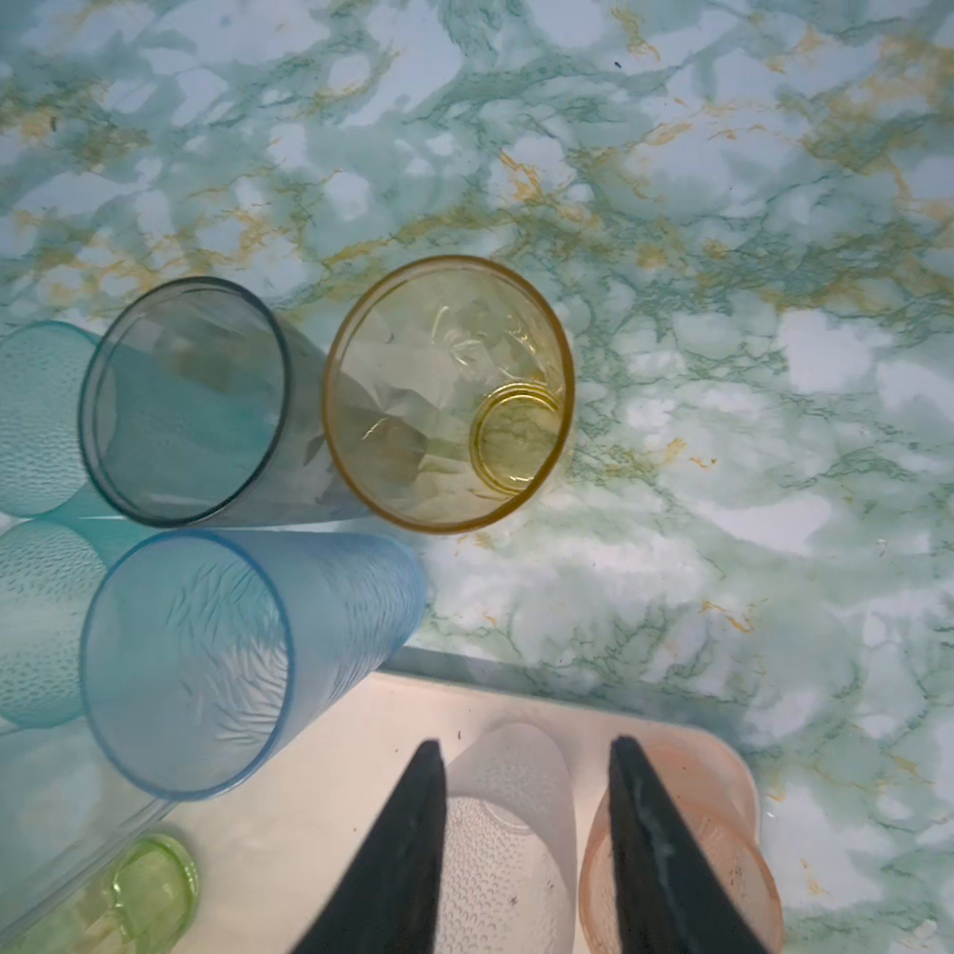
(1) Would moving the gripper 3.4 centimeters in its pointing direction leave it still before the tall translucent blue plastic tumbler near (304, 621)?
Solution: yes
(2) The distance from the gripper fingertips to the cream-white plastic tray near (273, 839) is what? Roughly is fine.
Solution: 31 centimeters
(3) How far apart sideways are the gripper tips and the tall translucent blue plastic tumbler near (304, 621), and in what direction? Roughly is fine.
Solution: left 7 centimeters
